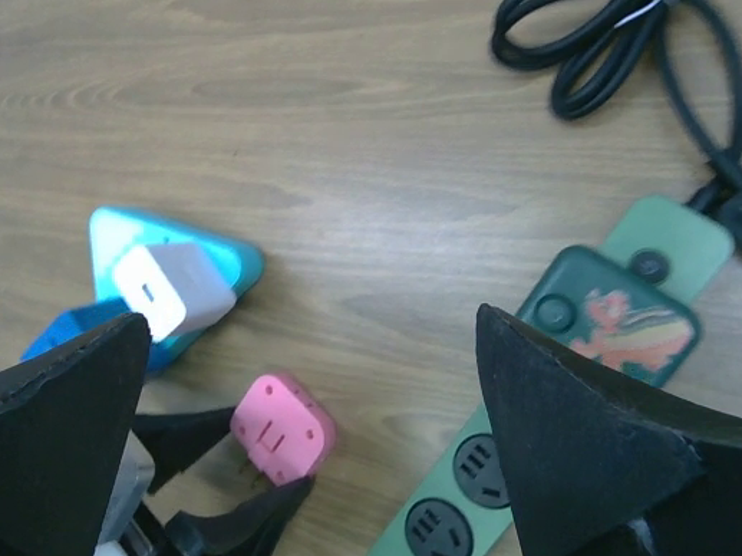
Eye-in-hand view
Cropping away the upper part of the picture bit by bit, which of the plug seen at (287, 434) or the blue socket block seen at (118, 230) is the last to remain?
the plug
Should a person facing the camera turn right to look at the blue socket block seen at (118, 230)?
yes
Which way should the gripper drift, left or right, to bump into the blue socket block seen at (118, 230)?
left
